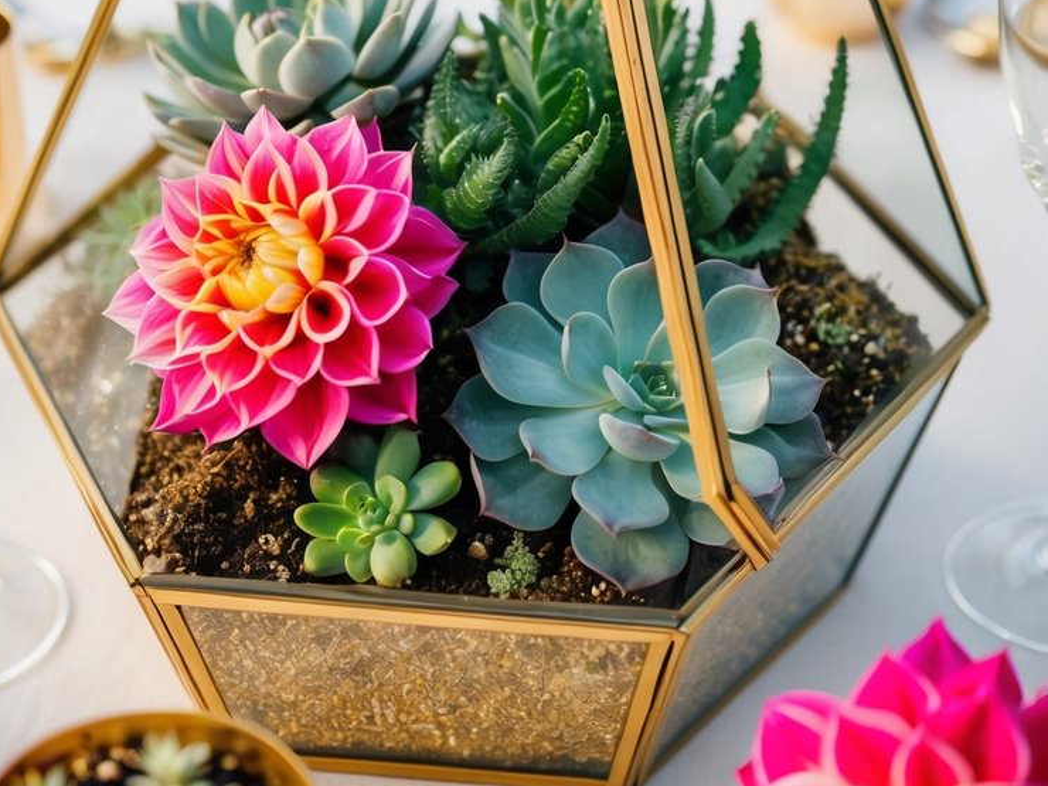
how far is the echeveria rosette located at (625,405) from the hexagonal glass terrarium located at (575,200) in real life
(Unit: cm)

5.7 cm.

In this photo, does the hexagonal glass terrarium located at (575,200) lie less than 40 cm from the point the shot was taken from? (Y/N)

N.

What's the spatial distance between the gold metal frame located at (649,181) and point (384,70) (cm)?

10.7 cm.

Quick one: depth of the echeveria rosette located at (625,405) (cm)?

71.7 cm.

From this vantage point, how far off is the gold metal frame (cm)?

70.0 cm.

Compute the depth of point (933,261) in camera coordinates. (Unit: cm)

79.7 cm.

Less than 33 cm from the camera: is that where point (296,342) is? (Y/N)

N.

